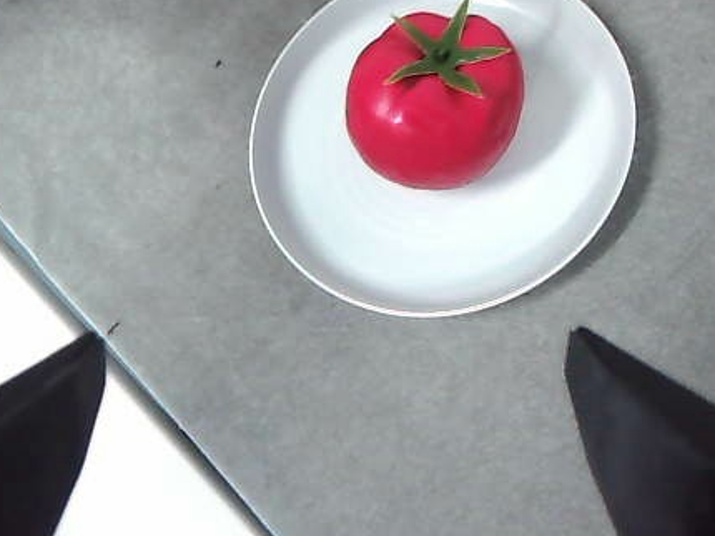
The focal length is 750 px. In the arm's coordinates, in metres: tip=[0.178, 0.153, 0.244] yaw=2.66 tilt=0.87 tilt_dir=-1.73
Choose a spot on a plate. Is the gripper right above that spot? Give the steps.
Plate: at (394, 250)
Going straight down, the gripper lands at: (518, 460)
Offset right in the image ≈ -0.049 m
Offset up in the image ≈ 0.093 m
Image right, in the arm's axes = (cos(yaw), sin(yaw)) = (cos(2.66), sin(2.66)) = (-0.886, 0.463)
Image up, in the arm's axes = (-sin(yaw), cos(yaw)) = (-0.463, -0.886)
Move = offset right × image right + offset up × image up = -0.049 × (-0.886, 0.463) + 0.093 × (-0.463, -0.886) = (0.000, -0.105) m
New position = tip + move = (0.178, 0.153) + (0.000, -0.105) = (0.178, 0.048) m
Length of the move = √(0.000² + (-0.105)²) = 0.105 m
Lined up (within 0.02 m)? 0.105 ≥ 0.02, so no
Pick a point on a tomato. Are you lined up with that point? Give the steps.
Tomato: at (434, 89)
Going straight down, the gripper lands at: (518, 460)
Offset right in the image ≈ -0.013 m
Offset up in the image ≈ 0.139 m
Image right, in the arm's axes = (cos(yaw), sin(yaw)) = (cos(2.66), sin(2.66)) = (-0.886, 0.463)
Image up, in the arm's axes = (-sin(yaw), cos(yaw)) = (-0.463, -0.886)
Move = offset right × image right + offset up × image up = -0.013 × (-0.886, 0.463) + 0.139 × (-0.463, -0.886) = (-0.053, -0.129) m
New position = tip + move = (0.178, 0.153) + (-0.053, -0.129) = (0.125, 0.024) m
Length of the move = √((-0.053)² + (-0.129)²) = 0.139 m
Lined up (within 0.02 m)? 0.139 ≥ 0.02, so no
